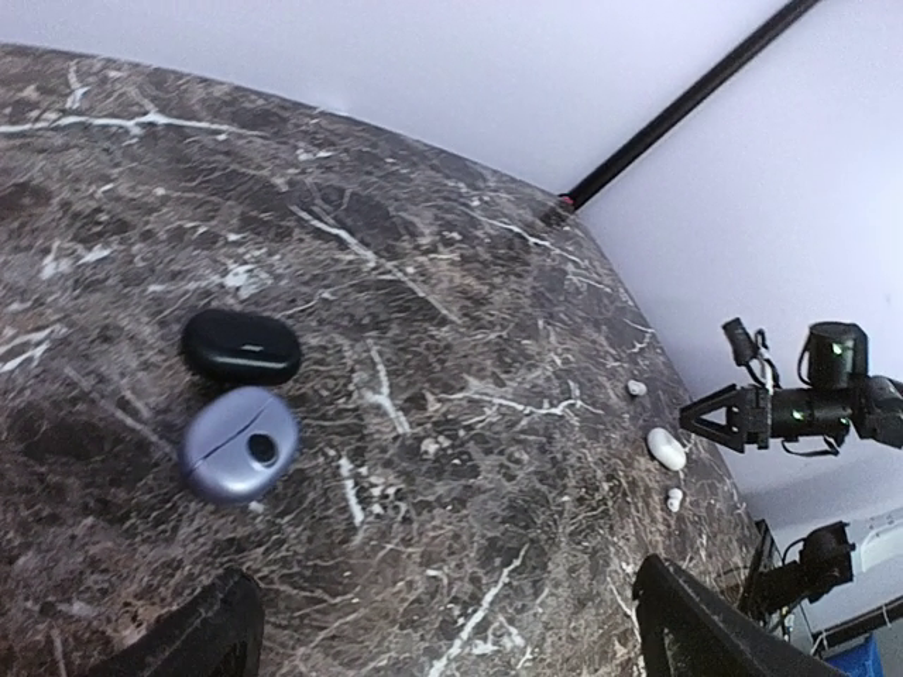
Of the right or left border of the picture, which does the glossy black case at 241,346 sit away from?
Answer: right
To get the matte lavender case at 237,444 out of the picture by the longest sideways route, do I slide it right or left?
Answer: right
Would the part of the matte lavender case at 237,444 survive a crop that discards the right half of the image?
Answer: yes
